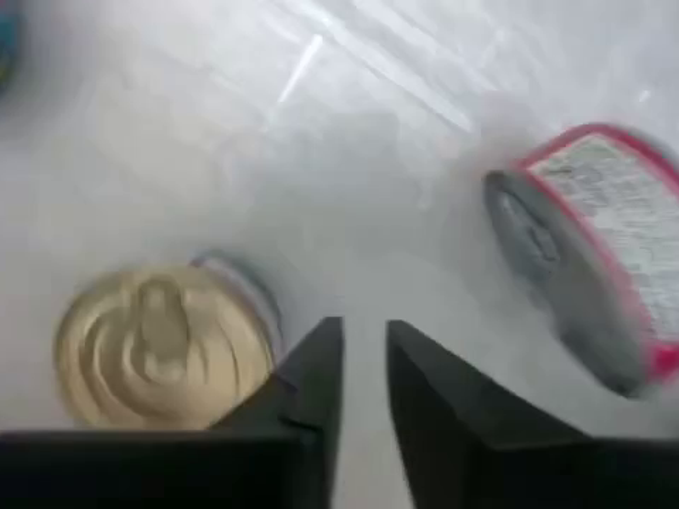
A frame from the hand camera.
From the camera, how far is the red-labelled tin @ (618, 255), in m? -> The camera is 0.11 m from the red-labelled tin @ (618, 255).
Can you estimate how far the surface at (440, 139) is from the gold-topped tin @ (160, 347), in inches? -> ~6 in
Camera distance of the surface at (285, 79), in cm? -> Approximately 19 cm.
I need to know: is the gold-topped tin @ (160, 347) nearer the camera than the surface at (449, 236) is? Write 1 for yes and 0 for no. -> 1
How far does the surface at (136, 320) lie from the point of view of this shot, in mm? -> About 171 mm.
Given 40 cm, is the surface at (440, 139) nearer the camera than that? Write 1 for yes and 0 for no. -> 1
